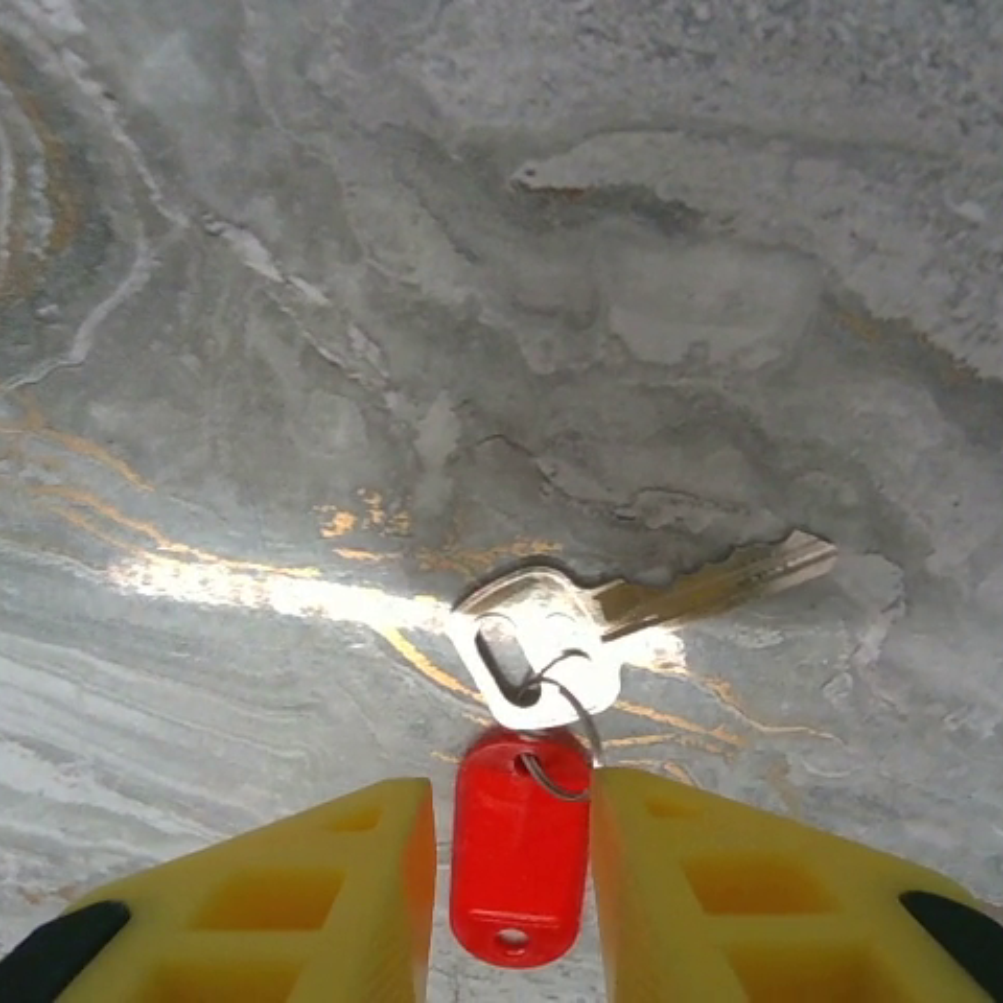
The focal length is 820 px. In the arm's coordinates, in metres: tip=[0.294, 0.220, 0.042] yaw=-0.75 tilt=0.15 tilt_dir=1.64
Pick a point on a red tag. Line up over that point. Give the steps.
Red tag: pixel (517, 847)
Where the gripper would land: (531, 678)
Offset right in the image ~ -0.001 m
Offset up in the image ~ -0.025 m
Image right, in the arm's axes = (cos(yaw), sin(yaw)) = (cos(-0.75), sin(-0.75)) = (0.732, -0.682)
Image up, in the arm's axes = (-sin(yaw), cos(yaw)) = (0.682, 0.732)
Move = offset right * image right + offset up * image up = -0.001 * (0.732, -0.682) + (-0.025) * (0.682, 0.732) = (-0.018, -0.018) m
Target = tip + move = (0.294, 0.220) + (-0.018, -0.018) = (0.276, 0.202) m
Distance to move = sqrt((-0.018)**2 + (-0.018)**2) = 0.025 m
Lined up already (within 0.02 m)? 0.025 >= 0.02, so no
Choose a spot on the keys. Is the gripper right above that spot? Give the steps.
Keys: pixel (655, 602)
Where the gripper would land: (531, 678)
Offset right in the image ~ 0.018 m
Offset up in the image ~ 0.013 m
Image right, in the arm's axes = (cos(yaw), sin(yaw)) = (cos(-0.75), sin(-0.75)) = (0.732, -0.682)
Image up, in the arm's axes = (-sin(yaw), cos(yaw)) = (0.682, 0.732)
Move = offset right * image right + offset up * image up = 0.018 * (0.732, -0.682) + 0.013 * (0.682, 0.732) = (0.022, -0.003) m
Target = tip + move = (0.294, 0.220) + (0.022, -0.003) = (0.316, 0.217) m
Distance to move = sqrt(0.022**2 + (-0.003)**2) = 0.022 m
Lined up (within 0.02 m)? 0.022 >= 0.02, so no
